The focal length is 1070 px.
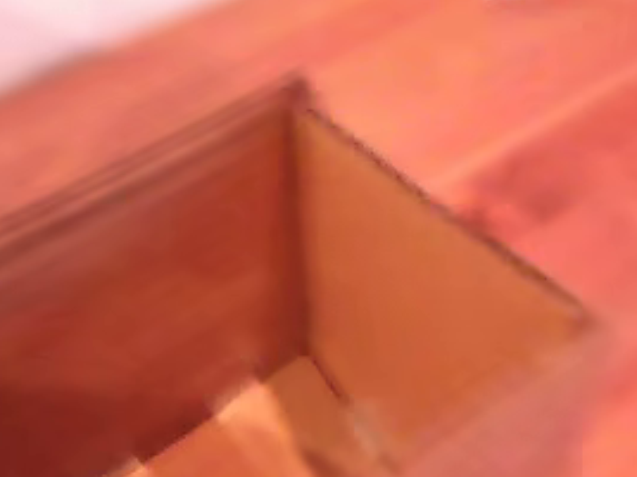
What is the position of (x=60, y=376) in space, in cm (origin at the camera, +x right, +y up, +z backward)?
(-8.3, -4.5, -35.9)

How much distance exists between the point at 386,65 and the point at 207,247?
0.32m

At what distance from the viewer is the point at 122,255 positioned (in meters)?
0.34

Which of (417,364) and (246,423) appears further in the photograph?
(246,423)

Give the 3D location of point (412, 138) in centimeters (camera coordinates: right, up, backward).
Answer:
(5.3, 5.6, -60.2)

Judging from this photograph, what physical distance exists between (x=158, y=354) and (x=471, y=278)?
12.4cm

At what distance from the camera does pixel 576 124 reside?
605 millimetres

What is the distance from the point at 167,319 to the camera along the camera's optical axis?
14.83 inches

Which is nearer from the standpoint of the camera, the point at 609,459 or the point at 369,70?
the point at 609,459

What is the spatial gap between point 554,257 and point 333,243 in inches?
7.12

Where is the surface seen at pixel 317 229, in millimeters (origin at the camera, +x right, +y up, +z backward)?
(0, 3, -383)

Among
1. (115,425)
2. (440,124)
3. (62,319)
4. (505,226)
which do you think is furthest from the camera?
(440,124)

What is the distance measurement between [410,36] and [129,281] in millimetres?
378

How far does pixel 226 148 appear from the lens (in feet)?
1.12

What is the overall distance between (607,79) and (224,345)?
1.118 feet

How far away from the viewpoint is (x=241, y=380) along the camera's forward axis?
43.0 centimetres

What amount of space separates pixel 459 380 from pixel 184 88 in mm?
345

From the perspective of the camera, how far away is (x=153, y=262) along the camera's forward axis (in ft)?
1.16

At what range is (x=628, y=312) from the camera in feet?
1.61

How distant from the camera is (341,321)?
0.41m

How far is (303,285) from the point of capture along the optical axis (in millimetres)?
414

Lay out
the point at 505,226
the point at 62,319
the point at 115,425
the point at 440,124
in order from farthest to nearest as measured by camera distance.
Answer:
the point at 440,124, the point at 505,226, the point at 115,425, the point at 62,319

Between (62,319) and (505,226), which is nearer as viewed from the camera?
(62,319)
